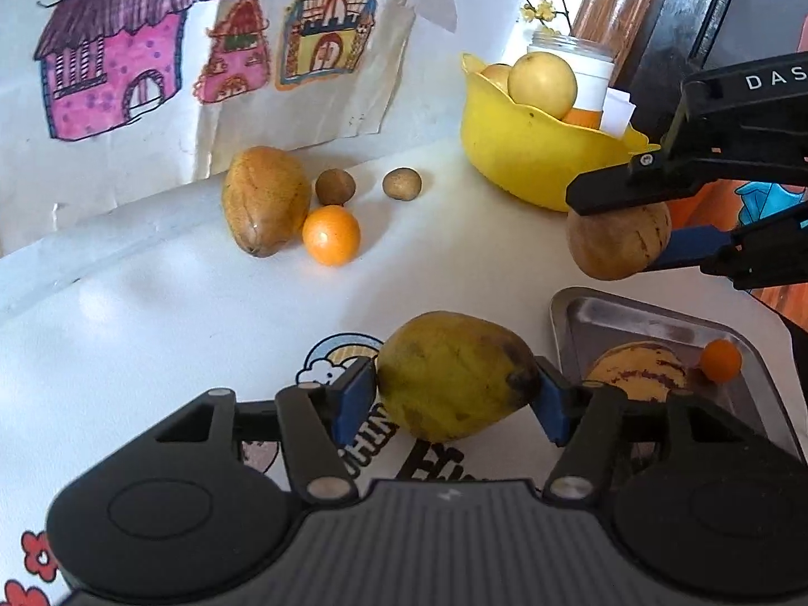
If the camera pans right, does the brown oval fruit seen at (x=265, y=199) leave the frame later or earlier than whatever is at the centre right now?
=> earlier
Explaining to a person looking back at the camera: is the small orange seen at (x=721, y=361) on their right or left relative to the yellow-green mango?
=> left
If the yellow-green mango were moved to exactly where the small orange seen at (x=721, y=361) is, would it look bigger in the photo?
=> no
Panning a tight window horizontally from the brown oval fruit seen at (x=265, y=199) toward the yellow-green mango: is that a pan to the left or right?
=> right
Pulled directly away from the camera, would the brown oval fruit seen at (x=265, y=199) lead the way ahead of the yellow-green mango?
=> yes
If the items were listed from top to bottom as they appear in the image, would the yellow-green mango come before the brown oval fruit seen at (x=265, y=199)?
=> no
